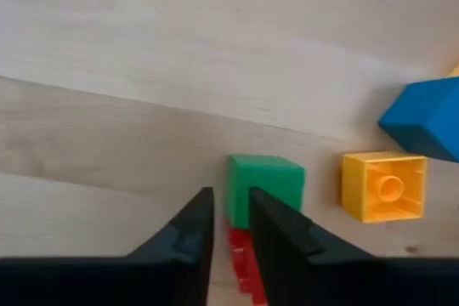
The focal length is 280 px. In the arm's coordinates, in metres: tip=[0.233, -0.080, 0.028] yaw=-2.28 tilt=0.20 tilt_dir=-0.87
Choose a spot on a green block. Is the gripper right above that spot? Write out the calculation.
Green block: at (269, 172)
Where the gripper would land: (236, 199)
Gap right in the image ≈ 0.014 m
Gap up in the image ≈ 0.010 m
Image right, in the arm's axes = (cos(yaw), sin(yaw)) = (cos(-2.28), sin(-2.28)) = (-0.651, -0.759)
Image up, in the arm's axes = (-sin(yaw), cos(yaw)) = (0.759, -0.651)
Move = gap right × image right + gap up × image up = 0.014 × (-0.651, -0.759) + 0.010 × (0.759, -0.651) = (-0.002, -0.017) m
New position = tip + move = (0.233, -0.080) + (-0.002, -0.017) = (0.231, -0.097) m
Length of the move = √((-0.002)² + (-0.017)²) = 0.017 m
Lined up (within 0.02 m)? 0.017 < 0.02, so yes
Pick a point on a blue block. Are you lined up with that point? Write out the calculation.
Blue block: at (431, 120)
Where the gripper would land: (236, 199)
Gap right in the image ≈ 0.092 m
Gap up in the image ≈ 0.031 m
Image right, in the arm's axes = (cos(yaw), sin(yaw)) = (cos(-2.28), sin(-2.28)) = (-0.651, -0.759)
Image up, in the arm's axes = (-sin(yaw), cos(yaw)) = (0.759, -0.651)
Move = gap right × image right + gap up × image up = 0.092 × (-0.651, -0.759) + 0.031 × (0.759, -0.651) = (-0.036, -0.090) m
New position = tip + move = (0.233, -0.080) + (-0.036, -0.090) = (0.197, -0.170) m
Length of the move = √((-0.036)² + (-0.090)²) = 0.097 m
Lined up (within 0.02 m)? 0.097 ≥ 0.02, so no
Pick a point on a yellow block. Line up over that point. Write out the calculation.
Yellow block: at (383, 175)
Where the gripper would land: (236, 199)
Gap right in the image ≈ 0.077 m
Gap up in the image ≈ 0.003 m
Image right, in the arm's axes = (cos(yaw), sin(yaw)) = (cos(-2.28), sin(-2.28)) = (-0.651, -0.759)
Image up, in the arm's axes = (-sin(yaw), cos(yaw)) = (0.759, -0.651)
Move = gap right × image right + gap up × image up = 0.077 × (-0.651, -0.759) + 0.003 × (0.759, -0.651) = (-0.048, -0.060) m
New position = tip + move = (0.233, -0.080) + (-0.048, -0.060) = (0.185, -0.140) m
Length of the move = √((-0.048)² + (-0.060)²) = 0.077 m
Already lined up (within 0.02 m)? 0.077 ≥ 0.02, so no
